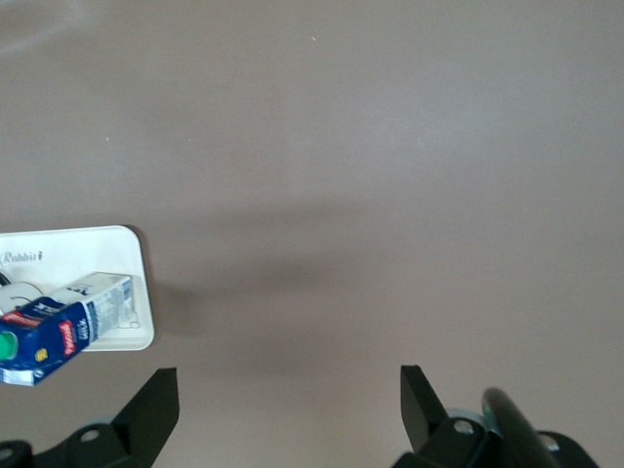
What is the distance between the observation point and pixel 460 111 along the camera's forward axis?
0.528 meters

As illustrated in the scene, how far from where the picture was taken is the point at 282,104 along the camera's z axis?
1.825 ft

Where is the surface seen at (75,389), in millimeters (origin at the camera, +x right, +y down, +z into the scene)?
(-445, 287, 697)

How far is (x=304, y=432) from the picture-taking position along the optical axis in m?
0.653

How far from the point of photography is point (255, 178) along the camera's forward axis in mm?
582

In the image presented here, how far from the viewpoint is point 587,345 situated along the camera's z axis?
0.566 metres

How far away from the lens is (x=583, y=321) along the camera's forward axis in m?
0.560

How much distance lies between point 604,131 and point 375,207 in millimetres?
325

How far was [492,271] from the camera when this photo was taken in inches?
22.18

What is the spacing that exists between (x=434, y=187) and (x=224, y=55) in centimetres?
36.5

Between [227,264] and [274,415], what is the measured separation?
279 mm

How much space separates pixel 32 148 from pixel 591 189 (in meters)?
0.865

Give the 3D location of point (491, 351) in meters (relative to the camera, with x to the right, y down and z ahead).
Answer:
(0.278, 0.181, 0.586)

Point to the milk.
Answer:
(54, 331)

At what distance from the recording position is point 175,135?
1.917ft

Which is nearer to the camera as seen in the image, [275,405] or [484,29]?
[484,29]

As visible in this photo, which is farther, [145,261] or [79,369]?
[79,369]

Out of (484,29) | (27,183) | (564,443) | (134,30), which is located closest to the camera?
(564,443)
